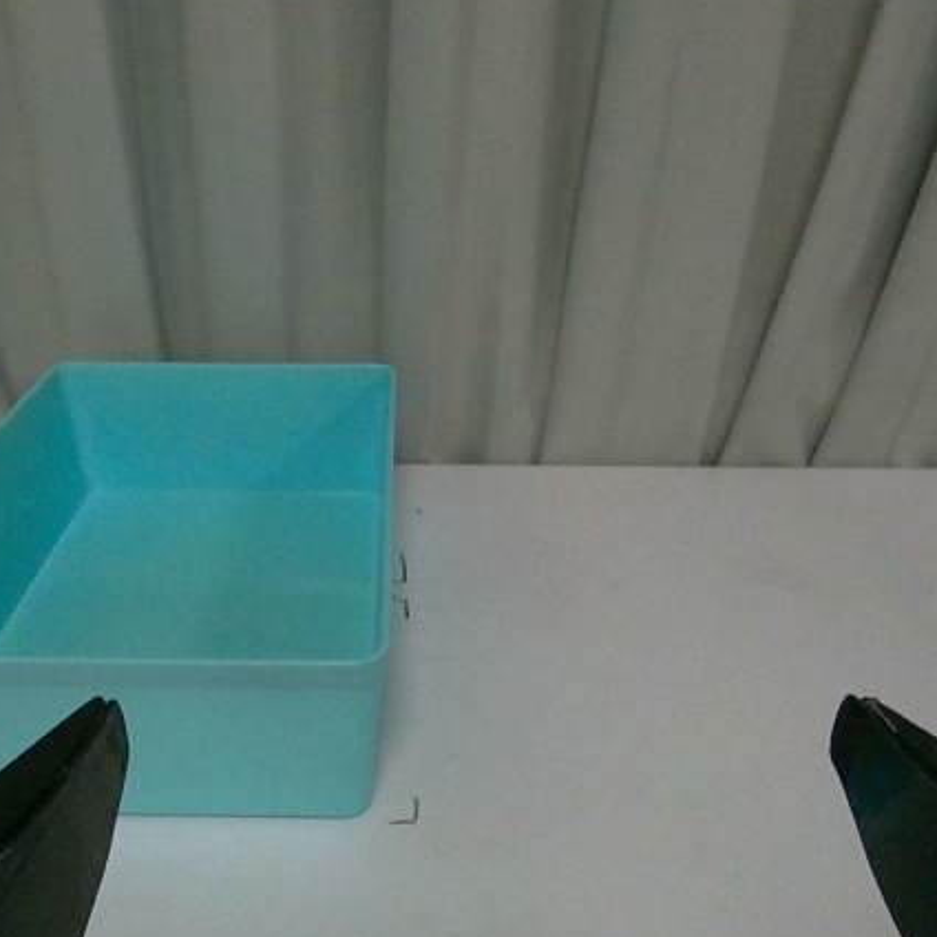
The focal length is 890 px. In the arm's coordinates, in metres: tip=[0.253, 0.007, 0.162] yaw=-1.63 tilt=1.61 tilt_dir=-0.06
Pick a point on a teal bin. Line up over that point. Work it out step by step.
Teal bin: at (213, 739)
Going straight down, the gripper lands: below the image
Offset right in the image ≈ -0.076 m
Offset up in the image ≈ 0.203 m
Image right, in the arm's axes = (cos(yaw), sin(yaw)) = (cos(-1.63), sin(-1.63)) = (-0.059, -0.998)
Image up, in the arm's axes = (-sin(yaw), cos(yaw)) = (0.998, -0.059)
Move = offset right × image right + offset up × image up = -0.076 × (-0.059, -0.998) + 0.203 × (0.998, -0.059) = (0.207, 0.064) m
New position = tip + move = (0.253, 0.007) + (0.207, 0.064) = (0.460, 0.071) m
Distance to move = √(0.207² + 0.064²) = 0.217 m
Lined up before the move (within 0.02 m)? 0.217 ≥ 0.02, so no
